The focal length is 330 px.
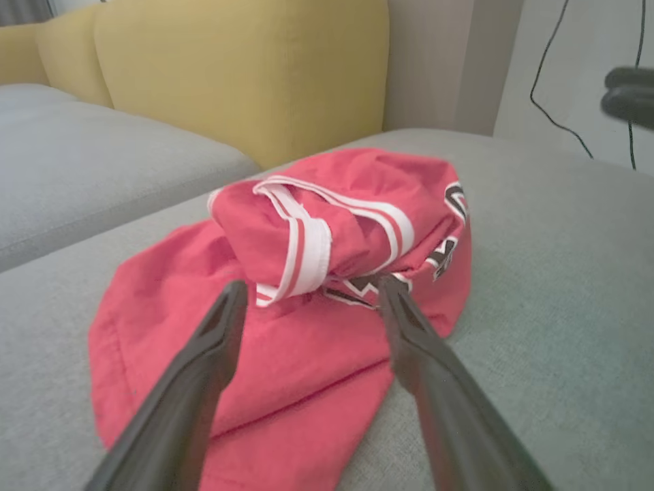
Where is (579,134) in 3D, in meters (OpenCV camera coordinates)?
(0.568, -0.249, 0.769)

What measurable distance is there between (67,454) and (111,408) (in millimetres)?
31

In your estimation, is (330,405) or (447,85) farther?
(447,85)

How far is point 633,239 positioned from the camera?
1.033 ft

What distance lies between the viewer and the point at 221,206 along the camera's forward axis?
21.2 cm

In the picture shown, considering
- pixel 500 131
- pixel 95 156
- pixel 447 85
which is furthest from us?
pixel 500 131

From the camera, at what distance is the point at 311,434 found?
14.6 cm

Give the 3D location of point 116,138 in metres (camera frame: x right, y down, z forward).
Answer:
(-0.431, -0.220, 0.666)

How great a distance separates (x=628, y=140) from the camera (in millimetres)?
704

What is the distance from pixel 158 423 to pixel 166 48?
0.98 meters

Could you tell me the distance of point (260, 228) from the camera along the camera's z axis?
0.19 m

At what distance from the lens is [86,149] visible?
1.945 ft

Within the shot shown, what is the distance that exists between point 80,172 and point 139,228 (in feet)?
0.98

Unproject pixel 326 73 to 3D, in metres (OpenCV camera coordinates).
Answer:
(-0.001, -0.316, 0.626)

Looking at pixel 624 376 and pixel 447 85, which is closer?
pixel 624 376

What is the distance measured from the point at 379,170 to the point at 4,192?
1.857 ft

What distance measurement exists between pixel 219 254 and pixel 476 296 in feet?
0.62

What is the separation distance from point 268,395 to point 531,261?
0.775 feet

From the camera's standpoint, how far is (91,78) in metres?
1.33

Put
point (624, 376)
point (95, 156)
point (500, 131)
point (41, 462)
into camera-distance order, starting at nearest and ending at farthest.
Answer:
point (41, 462), point (624, 376), point (95, 156), point (500, 131)

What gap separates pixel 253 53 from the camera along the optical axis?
601 millimetres

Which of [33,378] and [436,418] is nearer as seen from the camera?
[436,418]

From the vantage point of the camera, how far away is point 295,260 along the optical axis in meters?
0.17
